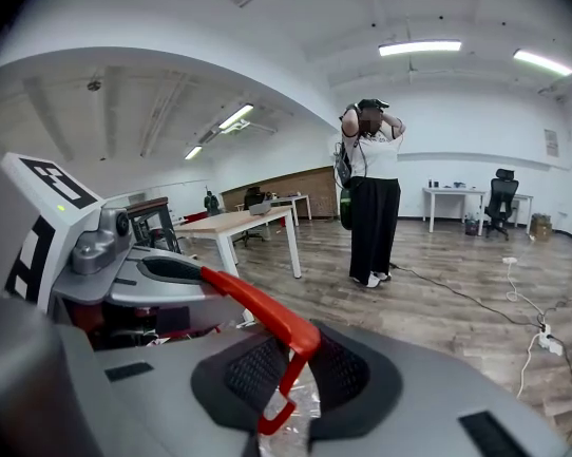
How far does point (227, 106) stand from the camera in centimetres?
349.1

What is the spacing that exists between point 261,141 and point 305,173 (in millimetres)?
1929

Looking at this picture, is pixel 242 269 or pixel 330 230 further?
pixel 330 230

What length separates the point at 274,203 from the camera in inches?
192.89

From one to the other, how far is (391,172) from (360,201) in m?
0.318

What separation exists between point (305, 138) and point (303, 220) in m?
2.332

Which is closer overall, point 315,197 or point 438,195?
point 438,195

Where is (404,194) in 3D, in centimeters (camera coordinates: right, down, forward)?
(265.5, -81.5, 301.3)

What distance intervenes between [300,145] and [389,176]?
146.76 inches

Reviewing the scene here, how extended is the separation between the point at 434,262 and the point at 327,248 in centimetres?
142.5

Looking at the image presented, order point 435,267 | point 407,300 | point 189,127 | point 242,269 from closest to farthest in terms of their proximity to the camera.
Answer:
point 407,300 → point 435,267 → point 242,269 → point 189,127

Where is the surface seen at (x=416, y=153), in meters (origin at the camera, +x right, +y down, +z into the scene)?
(2.692, -1.650, 2.581)

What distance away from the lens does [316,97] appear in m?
2.403

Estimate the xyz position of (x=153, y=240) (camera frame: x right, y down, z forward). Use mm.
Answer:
(-718, 49, 730)

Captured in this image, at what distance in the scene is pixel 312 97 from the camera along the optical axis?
2.316 metres

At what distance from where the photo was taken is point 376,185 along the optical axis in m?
1.043

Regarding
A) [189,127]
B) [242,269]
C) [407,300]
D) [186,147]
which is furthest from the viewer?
[186,147]

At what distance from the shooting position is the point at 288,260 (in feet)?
7.023

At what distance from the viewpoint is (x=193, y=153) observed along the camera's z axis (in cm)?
491.4

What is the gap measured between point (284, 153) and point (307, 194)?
142.9cm

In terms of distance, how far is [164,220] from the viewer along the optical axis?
3.097ft

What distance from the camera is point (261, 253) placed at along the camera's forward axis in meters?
2.563

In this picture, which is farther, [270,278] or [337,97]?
[337,97]
